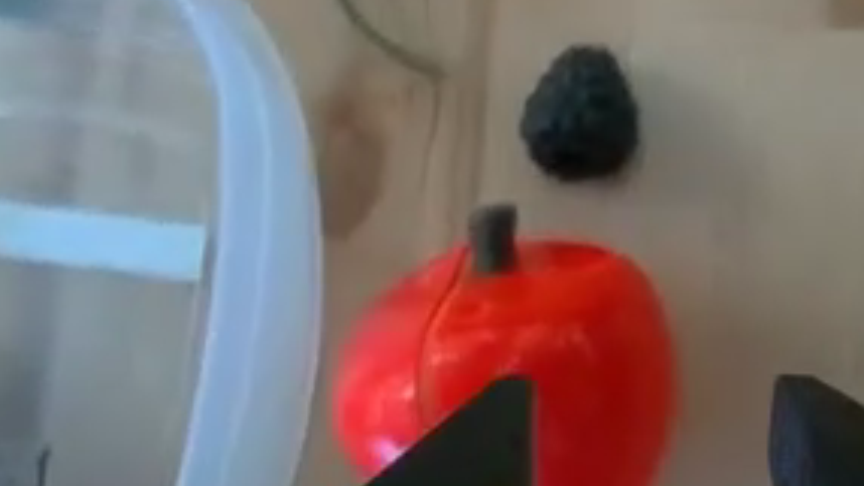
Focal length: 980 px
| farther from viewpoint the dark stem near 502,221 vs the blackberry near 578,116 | The blackberry. |
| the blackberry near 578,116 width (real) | 2 cm. |
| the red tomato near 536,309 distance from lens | 14 cm. |
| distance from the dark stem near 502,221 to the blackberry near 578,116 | 5 cm. |
